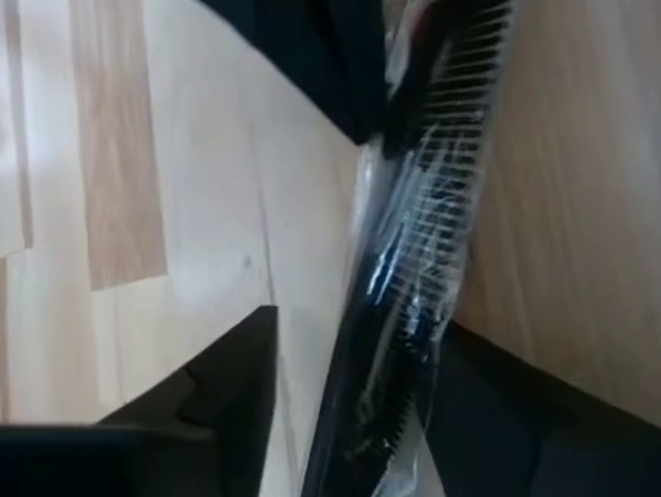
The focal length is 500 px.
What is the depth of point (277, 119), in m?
0.119
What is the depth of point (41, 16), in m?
0.195
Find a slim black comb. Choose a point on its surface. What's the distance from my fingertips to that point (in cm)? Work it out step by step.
Where the fingertips would meet: pixel (347, 326), depth ≈ 10.9 cm
Slim black comb: pixel (410, 272), depth ≈ 9.1 cm
Ahead = object depth − fingertip depth = 9.1 − 10.9 = -1.8 cm
Right of the fingertips ≈ 1.0 cm
Down from the fingertips ≈ -1.3 cm
Straight-line distance = √(ahead² + right² + down²) = √((-1.8)² + 1.0² + (-1.3)²) = 2.4 cm
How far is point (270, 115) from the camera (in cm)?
12.1
